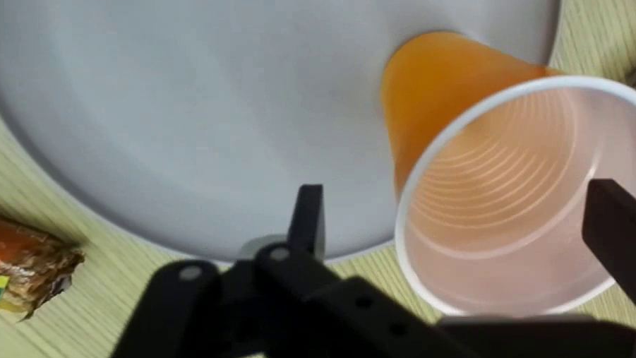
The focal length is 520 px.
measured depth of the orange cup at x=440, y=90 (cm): 17
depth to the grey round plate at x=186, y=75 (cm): 25
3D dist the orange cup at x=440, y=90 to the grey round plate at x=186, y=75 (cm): 13
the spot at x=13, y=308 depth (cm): 29
